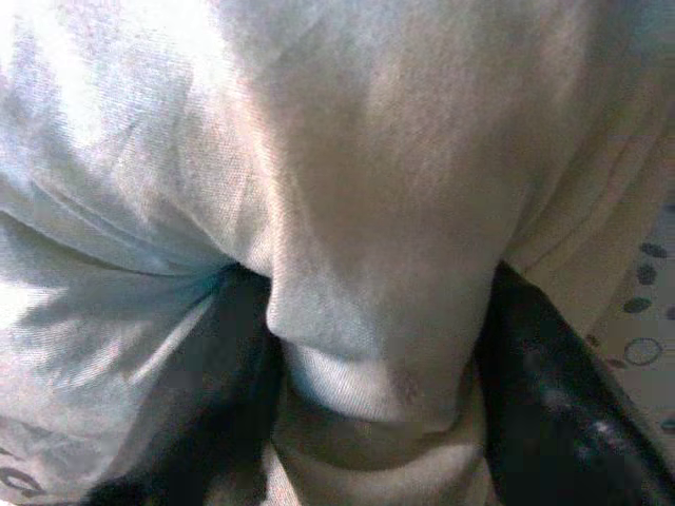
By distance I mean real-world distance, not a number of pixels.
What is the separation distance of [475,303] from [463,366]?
0.046 ft

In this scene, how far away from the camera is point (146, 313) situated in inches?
3.24

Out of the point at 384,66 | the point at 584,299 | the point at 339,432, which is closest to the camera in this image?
the point at 384,66

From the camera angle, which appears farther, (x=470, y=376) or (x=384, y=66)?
(x=470, y=376)

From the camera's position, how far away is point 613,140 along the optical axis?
0.073m

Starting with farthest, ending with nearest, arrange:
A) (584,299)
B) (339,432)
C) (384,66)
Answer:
(584,299) > (339,432) > (384,66)

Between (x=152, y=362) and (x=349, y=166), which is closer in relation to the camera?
(x=349, y=166)

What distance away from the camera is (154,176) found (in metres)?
0.060

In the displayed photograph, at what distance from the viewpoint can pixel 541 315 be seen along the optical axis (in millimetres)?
66

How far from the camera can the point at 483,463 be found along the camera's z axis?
73mm

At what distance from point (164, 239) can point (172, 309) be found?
0.020m

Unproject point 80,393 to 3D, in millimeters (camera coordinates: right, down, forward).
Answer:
(-52, 29, 88)

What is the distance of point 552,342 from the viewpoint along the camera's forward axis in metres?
0.062

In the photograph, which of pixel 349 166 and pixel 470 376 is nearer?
pixel 349 166

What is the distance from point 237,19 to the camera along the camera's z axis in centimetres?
5.1

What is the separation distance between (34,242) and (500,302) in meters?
0.078

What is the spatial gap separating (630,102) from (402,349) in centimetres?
5.3

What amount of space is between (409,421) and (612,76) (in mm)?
59

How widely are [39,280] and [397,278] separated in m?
0.062

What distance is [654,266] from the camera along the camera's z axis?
10.6 cm

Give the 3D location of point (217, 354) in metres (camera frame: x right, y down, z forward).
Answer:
(-0.017, 0.015, 0.061)

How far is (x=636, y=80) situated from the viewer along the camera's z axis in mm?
65

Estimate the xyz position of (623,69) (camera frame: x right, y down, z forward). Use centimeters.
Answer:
(4.1, -2.6, 6.1)
